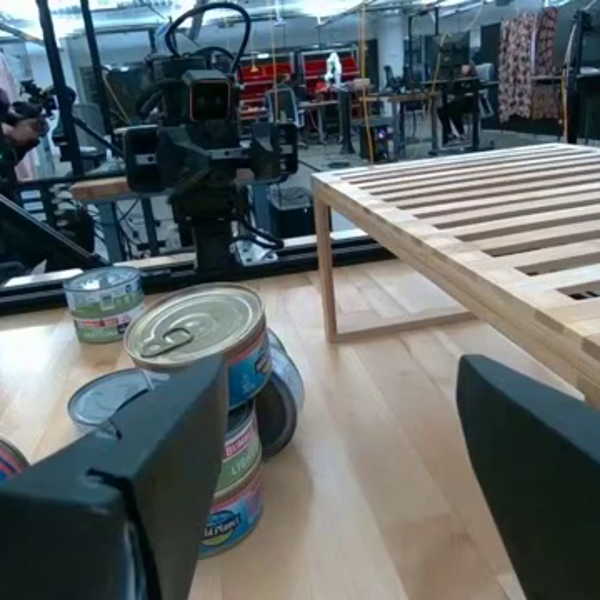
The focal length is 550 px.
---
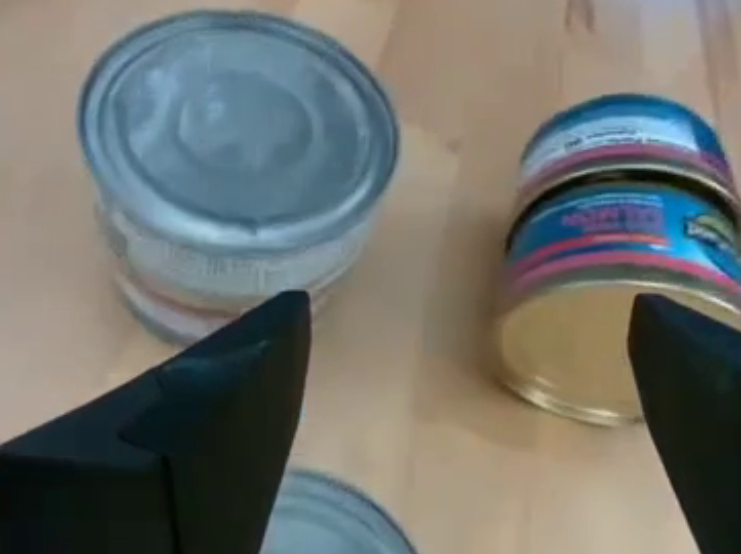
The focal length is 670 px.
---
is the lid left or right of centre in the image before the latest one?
left

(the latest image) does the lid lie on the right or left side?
left

